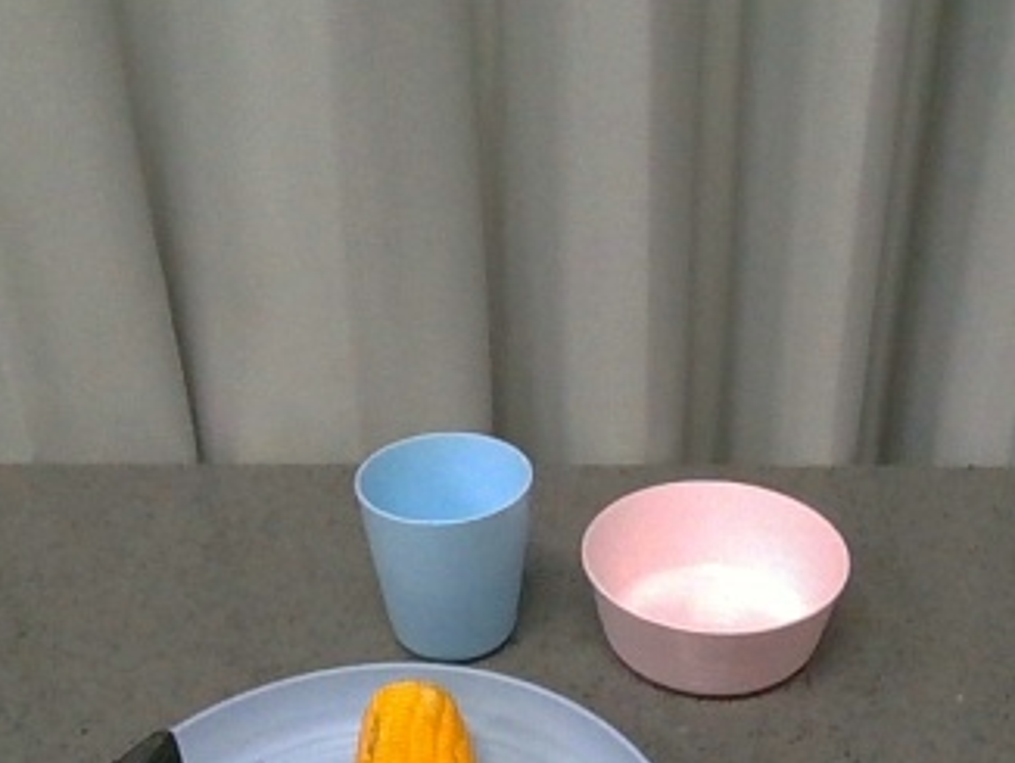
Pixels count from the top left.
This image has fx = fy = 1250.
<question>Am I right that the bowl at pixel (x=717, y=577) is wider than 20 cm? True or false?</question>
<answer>False</answer>
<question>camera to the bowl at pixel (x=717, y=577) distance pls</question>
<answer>60.7 cm</answer>
